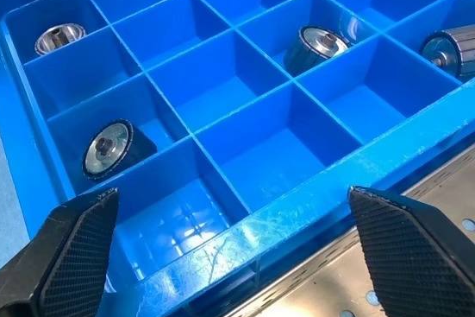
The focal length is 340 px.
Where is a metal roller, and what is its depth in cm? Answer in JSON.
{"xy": [316, 45], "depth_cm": 18.8}
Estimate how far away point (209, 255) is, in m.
0.103
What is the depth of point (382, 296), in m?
0.084
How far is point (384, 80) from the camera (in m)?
0.187
